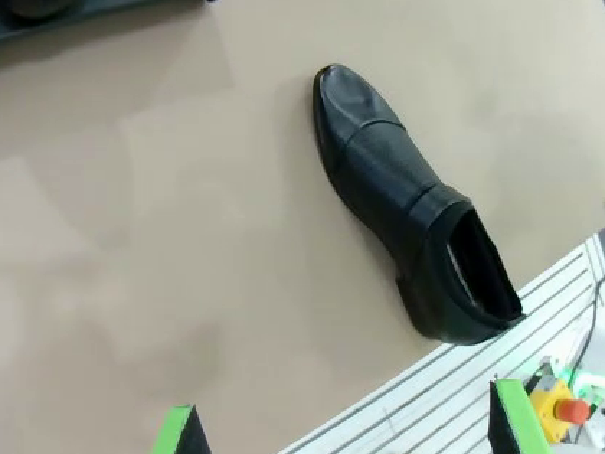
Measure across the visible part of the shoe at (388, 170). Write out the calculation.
Actual size ~ 26.9 cm
Endpoints: (327, 66), (486, 339)
Size in the image = sqrt((486 - 327)**2 + (339 - 66)**2) = 316 px
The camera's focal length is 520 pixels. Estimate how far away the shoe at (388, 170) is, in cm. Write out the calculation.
Distance = focal length * actual size / size in the image = 520 * 26.9 / 316 = 44.3 cm
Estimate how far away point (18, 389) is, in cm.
31.7
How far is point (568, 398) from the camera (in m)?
0.696
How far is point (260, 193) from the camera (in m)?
0.421
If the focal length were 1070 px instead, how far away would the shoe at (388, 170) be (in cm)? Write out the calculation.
Distance = focal length * actual size / size in the image = 1070 * 26.9 / 316 = 91.1 cm
